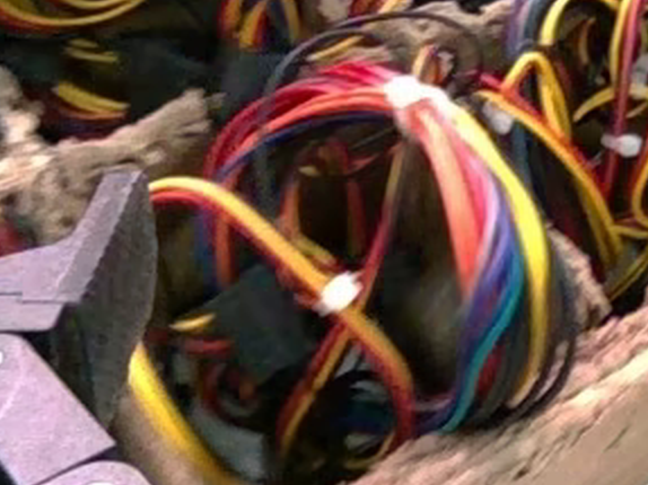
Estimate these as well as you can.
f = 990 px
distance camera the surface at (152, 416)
199 millimeters

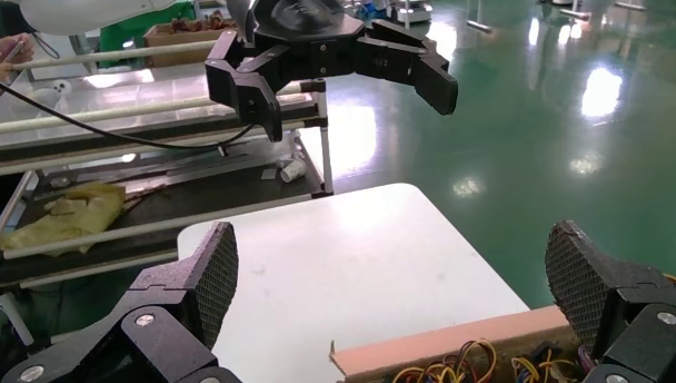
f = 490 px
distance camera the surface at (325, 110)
1508 millimeters

